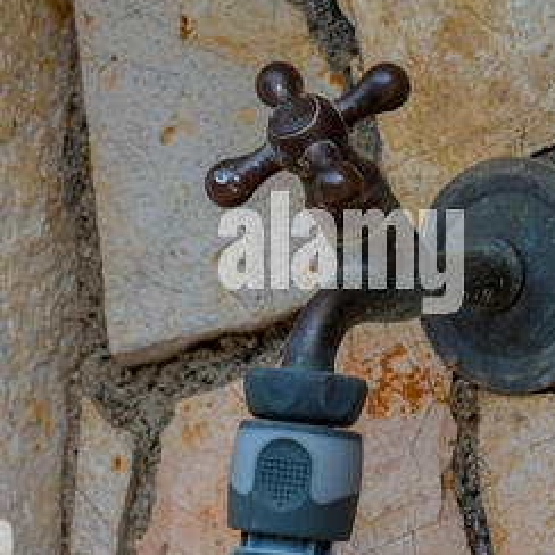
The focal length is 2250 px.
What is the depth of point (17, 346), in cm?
80.8
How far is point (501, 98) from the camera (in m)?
0.742
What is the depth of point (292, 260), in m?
0.783
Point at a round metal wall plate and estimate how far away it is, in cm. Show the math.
Position in the image: (547, 285)
Opposite edges: (522, 392), (540, 162)
Apparent span = sqrt((540 - 522)^2 + (392 - 162)^2) = 231 px
Actual span ≈ 7.5 cm
Depth = focal length * actual span / apparent span = 2250 * 7.5 / 231 = 73.1 cm
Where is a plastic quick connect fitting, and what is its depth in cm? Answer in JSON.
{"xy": [294, 490], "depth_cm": 62.6}
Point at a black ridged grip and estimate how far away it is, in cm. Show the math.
Position in the image: (305, 396)
Opposite edges: (244, 387), (362, 401)
Apparent span = sqrt((362 - 244)^2 + (401 - 387)^2) = 119 px
Actual span ≈ 3.3 cm
Depth = focal length * actual span / apparent span = 2250 * 3.3 / 119 = 62.4 cm
